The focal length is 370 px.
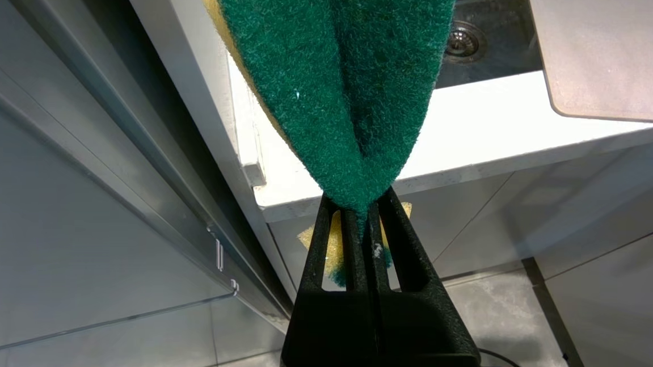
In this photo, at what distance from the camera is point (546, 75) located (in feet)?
1.358

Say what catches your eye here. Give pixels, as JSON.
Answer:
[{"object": "green sponge", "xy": [333, 80]}]

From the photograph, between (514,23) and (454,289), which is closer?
(514,23)

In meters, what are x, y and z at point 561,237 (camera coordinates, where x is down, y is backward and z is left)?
(0.131, -0.871, -0.565)

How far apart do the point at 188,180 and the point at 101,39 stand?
130 millimetres

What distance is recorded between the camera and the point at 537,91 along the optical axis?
0.410 metres

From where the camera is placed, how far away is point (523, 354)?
105.3 centimetres

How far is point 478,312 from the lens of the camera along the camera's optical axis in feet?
3.650

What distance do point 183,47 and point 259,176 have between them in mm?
146

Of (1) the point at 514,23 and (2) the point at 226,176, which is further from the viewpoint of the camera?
(1) the point at 514,23

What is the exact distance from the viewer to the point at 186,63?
211 millimetres

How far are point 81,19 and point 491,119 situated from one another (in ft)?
1.201

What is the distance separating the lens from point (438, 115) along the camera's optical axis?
0.397 meters

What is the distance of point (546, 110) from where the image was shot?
39.8cm

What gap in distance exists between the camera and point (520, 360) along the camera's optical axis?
1.044 metres

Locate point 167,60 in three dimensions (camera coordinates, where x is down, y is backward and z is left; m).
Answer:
(-0.068, -0.207, 0.089)

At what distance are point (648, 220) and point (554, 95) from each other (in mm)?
488
